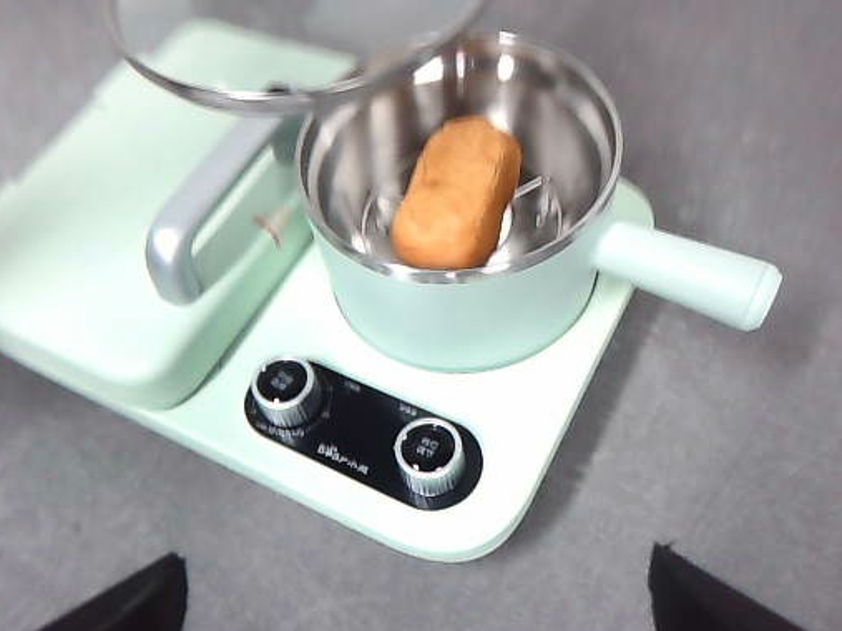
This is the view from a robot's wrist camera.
fingers to the potato at (459,191) how far
Roughly is fine. Spell it out. -> Two hundred sixty-five millimetres
